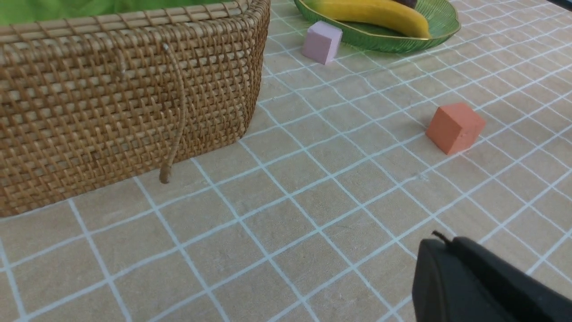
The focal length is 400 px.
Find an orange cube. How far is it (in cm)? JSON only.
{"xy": [457, 124], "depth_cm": 40.2}
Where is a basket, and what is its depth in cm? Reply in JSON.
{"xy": [130, 86], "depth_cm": 26.5}
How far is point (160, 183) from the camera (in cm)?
32.9
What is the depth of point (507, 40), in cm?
70.0
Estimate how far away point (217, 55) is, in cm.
29.2
